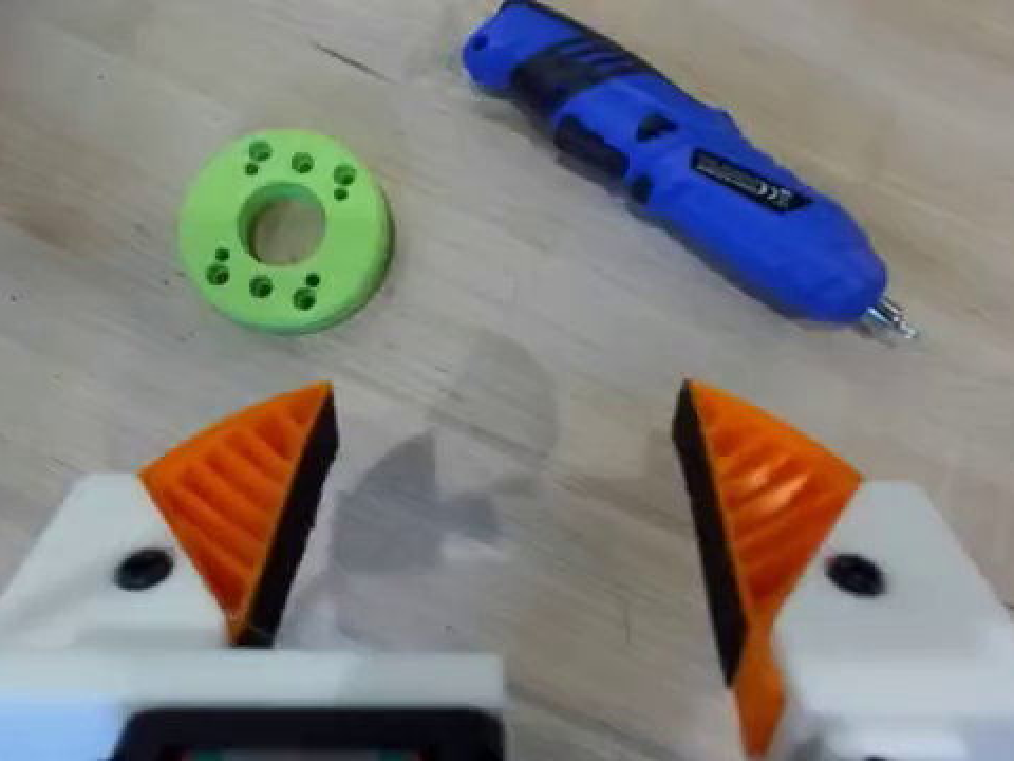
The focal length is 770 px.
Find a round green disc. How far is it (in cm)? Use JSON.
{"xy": [296, 297], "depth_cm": 32.9}
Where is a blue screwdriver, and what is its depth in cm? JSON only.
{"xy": [660, 144], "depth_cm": 32.0}
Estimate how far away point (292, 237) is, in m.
0.348
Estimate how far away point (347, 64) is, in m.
0.365
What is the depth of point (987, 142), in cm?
36.4
